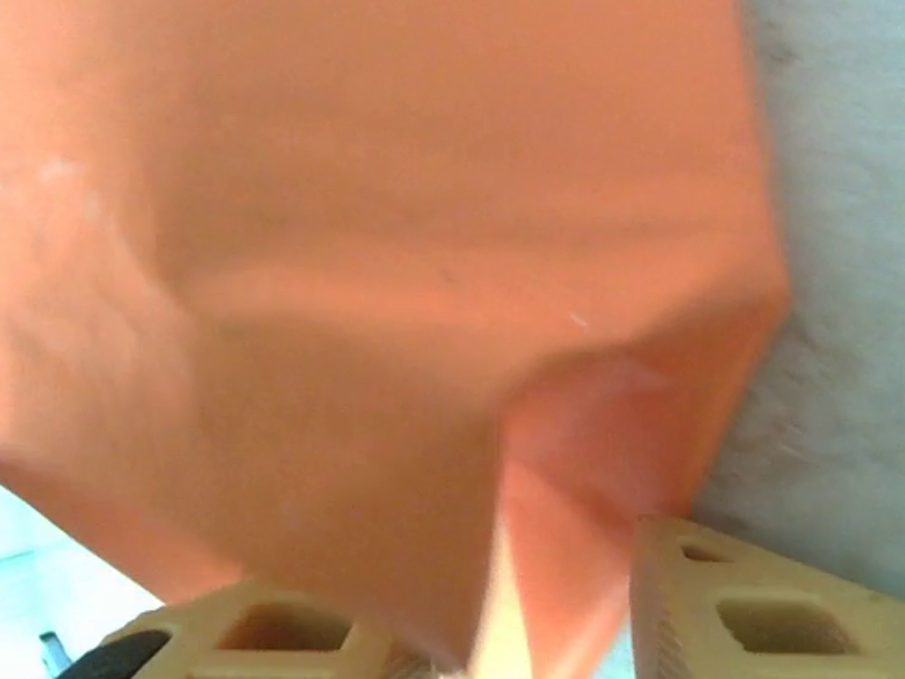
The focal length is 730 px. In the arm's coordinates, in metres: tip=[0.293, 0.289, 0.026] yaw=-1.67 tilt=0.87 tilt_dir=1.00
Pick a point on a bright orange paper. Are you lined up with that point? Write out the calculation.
Bright orange paper: pixel (444, 71)
Going straight down, the gripper lands at: (543, 551)
Offset right in the picture ≈ -0.017 m
Offset up in the picture ≈ 0.062 m
Picture right, in the arm's axes = (cos(yaw), sin(yaw)) = (cos(-1.67), sin(-1.67)) = (-0.099, -0.995)
Picture up, in the arm's axes = (-sin(yaw), cos(yaw)) = (0.995, -0.099)
Move = offset right * picture right + offset up * picture up = -0.017 * (-0.099, -0.995) + 0.062 * (0.995, -0.099) = (0.063, 0.011) m
Target = tip + move = (0.293, 0.289) + (0.063, 0.011) = (0.356, 0.300) m
Length of the move = sqrt(0.063^2 + 0.011^2) = 0.064 m
Lined up (within 0.02 m)? 0.064 >= 0.02, so no
